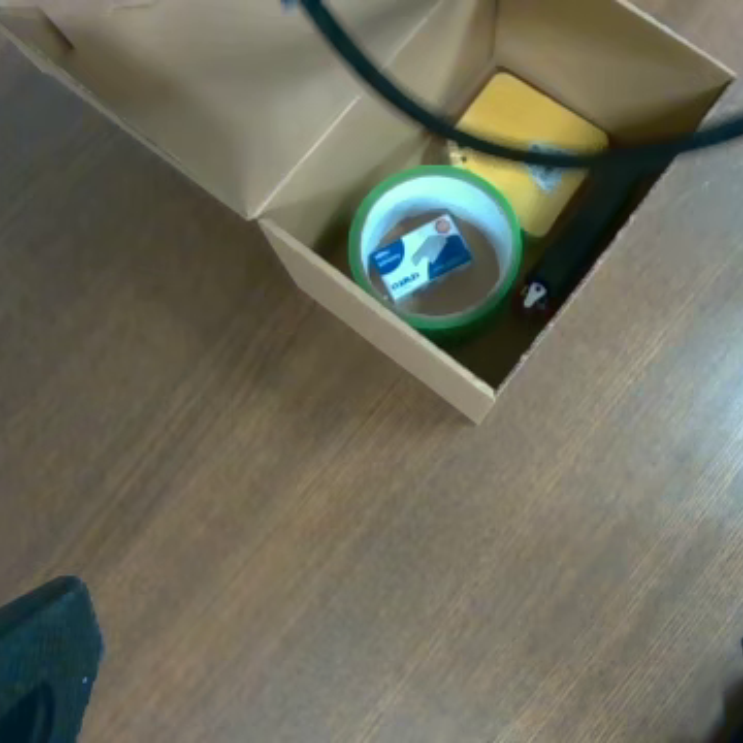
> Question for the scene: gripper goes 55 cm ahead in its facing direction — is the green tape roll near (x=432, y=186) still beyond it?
Nope
